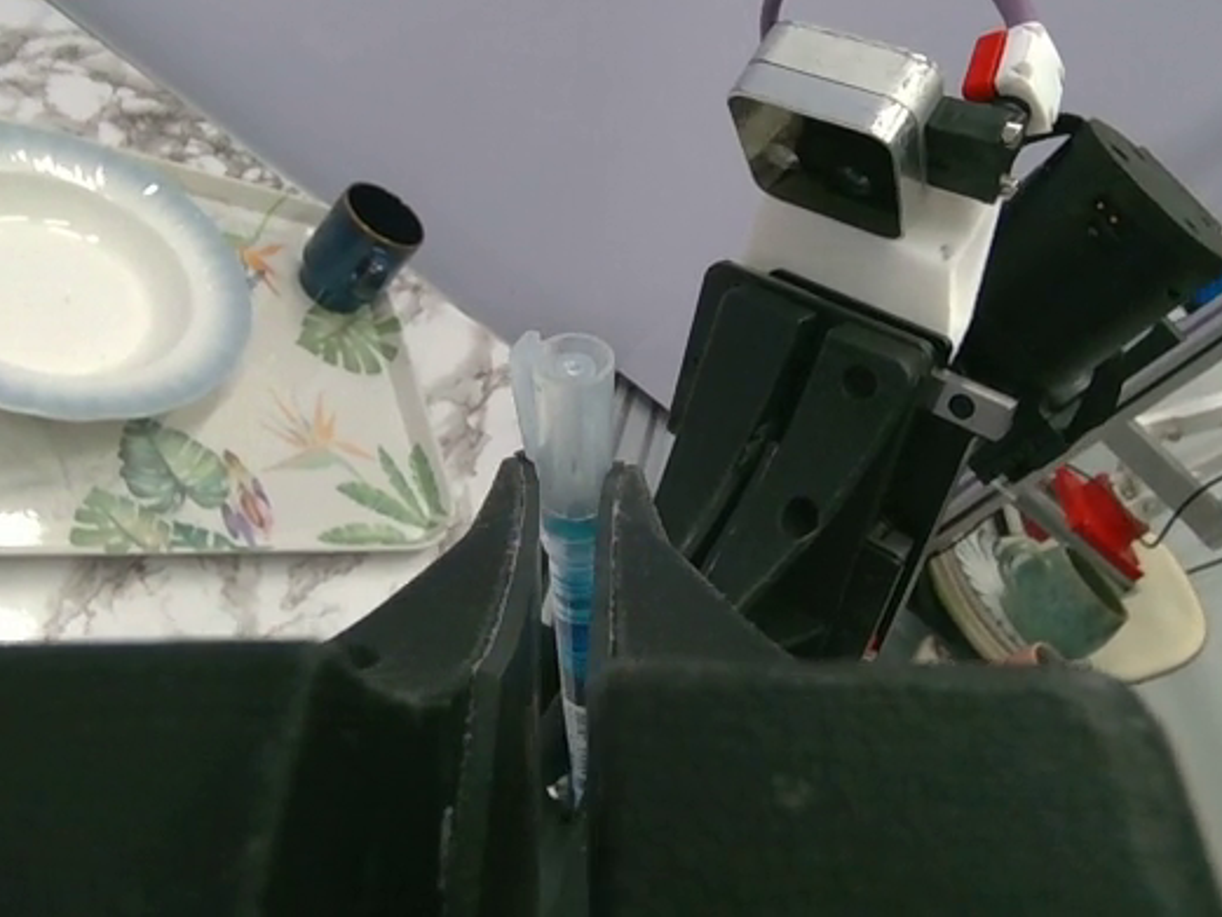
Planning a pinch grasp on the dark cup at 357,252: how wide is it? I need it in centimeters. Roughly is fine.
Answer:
The breadth of the dark cup at 357,252 is about 6cm.
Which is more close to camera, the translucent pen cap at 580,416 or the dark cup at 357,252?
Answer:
Between the translucent pen cap at 580,416 and the dark cup at 357,252, the one that comes first in depth is the translucent pen cap.
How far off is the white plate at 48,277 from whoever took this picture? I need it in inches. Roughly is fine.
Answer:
The depth of the white plate at 48,277 is 20in.
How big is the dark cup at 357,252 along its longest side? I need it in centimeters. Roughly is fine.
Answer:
The true length of the dark cup at 357,252, not its pixel size, is 10cm.
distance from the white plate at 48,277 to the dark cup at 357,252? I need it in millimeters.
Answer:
Taking depth into account, the white plate at 48,277 and the dark cup at 357,252 are 186mm apart.
